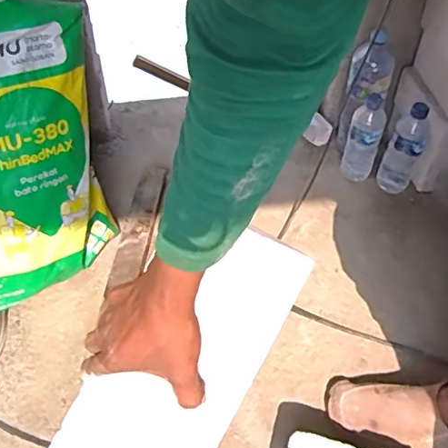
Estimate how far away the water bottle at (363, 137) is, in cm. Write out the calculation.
Edges: (377, 93), (350, 180)
Real span ≈ 19.9 cm
Span in the image = √((377 - 350)² + (180 - 93)²) = 91 px
Focal length ≈ 530 px
Depth = focal length · real span / span in the image = 530 · 19.9 / 91 = 115.9 cm
